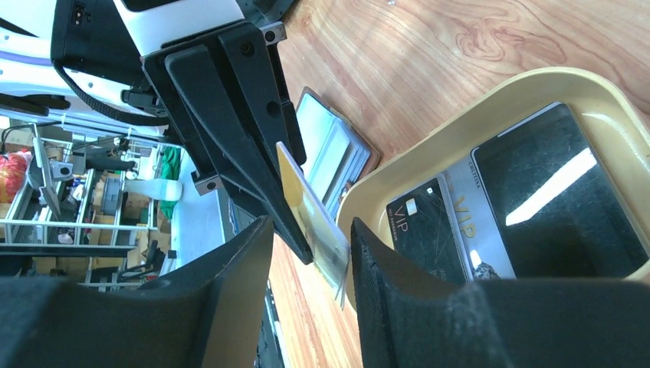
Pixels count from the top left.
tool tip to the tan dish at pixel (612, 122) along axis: 3.9 centimetres
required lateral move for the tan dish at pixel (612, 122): right
